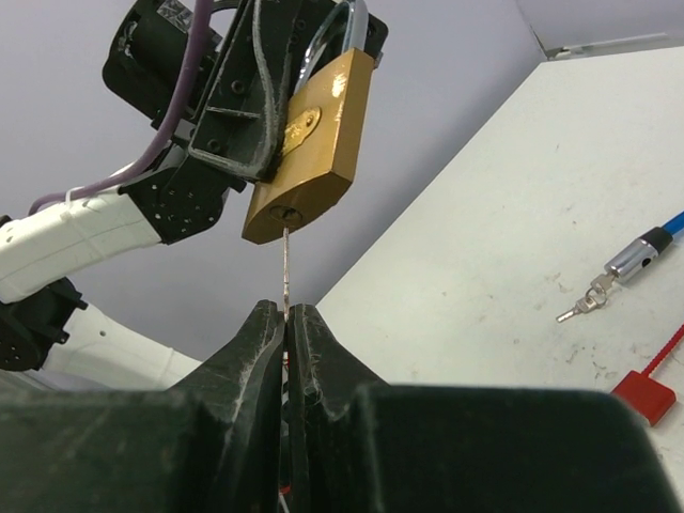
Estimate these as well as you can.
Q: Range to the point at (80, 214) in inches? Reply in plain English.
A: The depth of the point at (80, 214) is 13.7 inches.
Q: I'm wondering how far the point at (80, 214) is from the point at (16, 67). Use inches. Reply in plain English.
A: The direct distance between the point at (16, 67) and the point at (80, 214) works out to 16.0 inches.
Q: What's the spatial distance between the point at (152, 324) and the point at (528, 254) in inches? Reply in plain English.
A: The 3D distance between the point at (152, 324) and the point at (528, 254) comes to 23.3 inches.
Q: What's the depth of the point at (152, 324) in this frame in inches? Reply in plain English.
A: Measured from the camera, the point at (152, 324) is 30.2 inches away.
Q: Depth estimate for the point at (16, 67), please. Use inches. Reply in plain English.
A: The point at (16, 67) lies at roughly 23.1 inches from the camera.
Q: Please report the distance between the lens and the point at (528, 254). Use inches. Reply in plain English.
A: Judging by eye, the point at (528, 254) is 23.3 inches from the camera.
